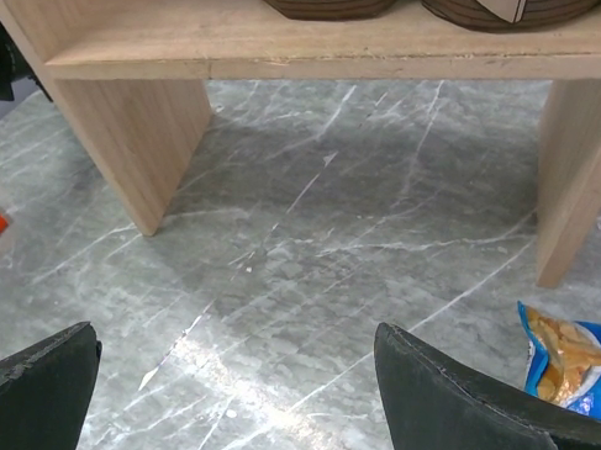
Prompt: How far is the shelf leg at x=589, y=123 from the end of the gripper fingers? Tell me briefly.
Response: Distance from the fingertips to the shelf leg at x=589, y=123: 0.303m.

